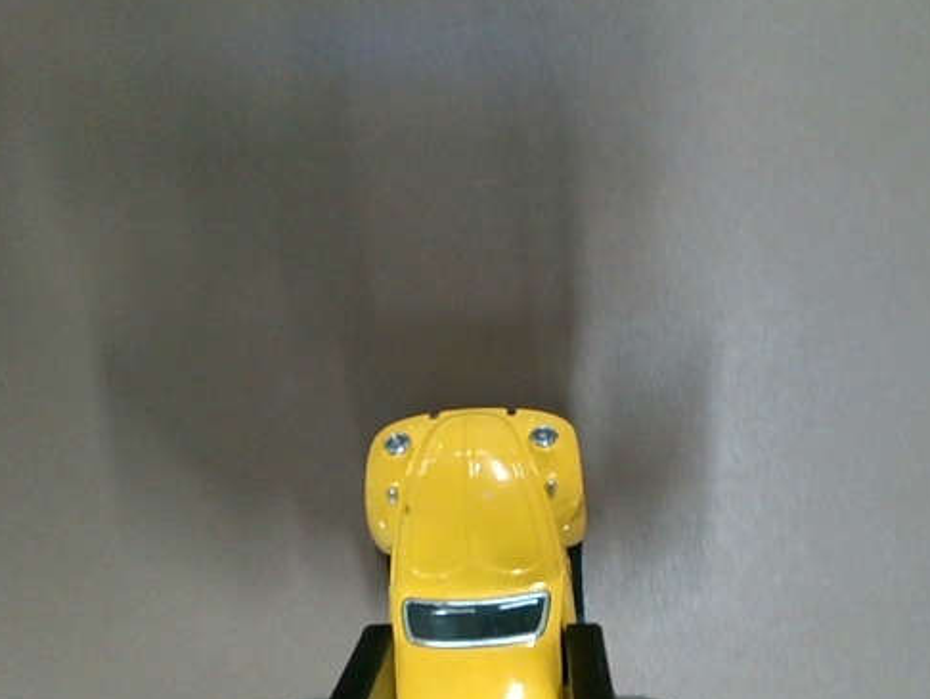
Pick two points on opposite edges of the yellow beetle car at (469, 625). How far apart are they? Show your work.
Actual span ≈ 3.3 cm
Edges: (391, 625), (565, 625)
Span in the image = 565 - 391 = 174 px
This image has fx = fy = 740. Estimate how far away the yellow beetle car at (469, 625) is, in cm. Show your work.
Depth = focal length * actual span / span in the image = 740 * 3.3 / 174 = 14.0 cm
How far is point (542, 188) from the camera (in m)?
0.156
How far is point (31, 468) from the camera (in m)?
0.172
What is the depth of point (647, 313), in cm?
16.1
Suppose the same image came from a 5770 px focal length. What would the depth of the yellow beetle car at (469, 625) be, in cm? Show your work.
Depth = focal length * actual span / span in the image = 5770 * 3.3 / 174 = 109.4 cm
